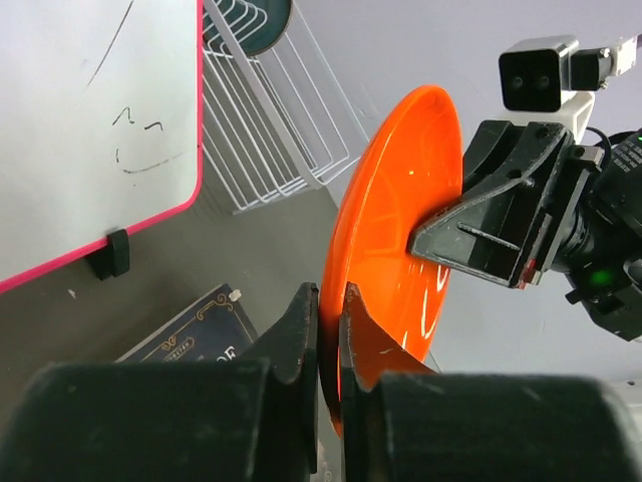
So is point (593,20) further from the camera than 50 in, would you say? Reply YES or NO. NO
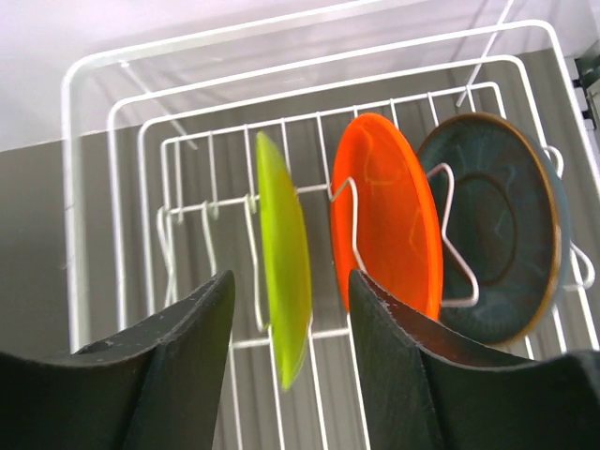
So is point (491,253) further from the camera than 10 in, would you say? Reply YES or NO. NO
